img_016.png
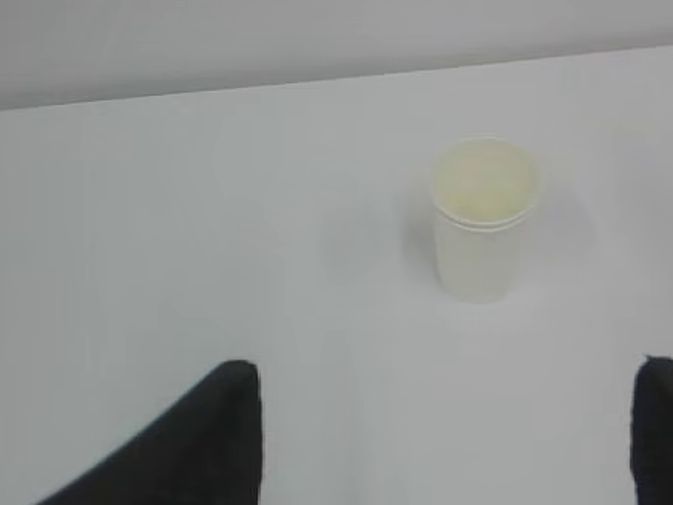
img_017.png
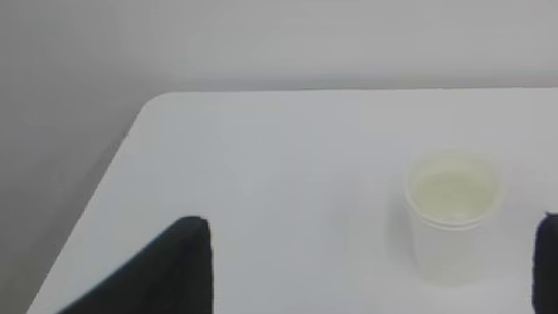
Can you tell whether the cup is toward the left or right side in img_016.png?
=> Right
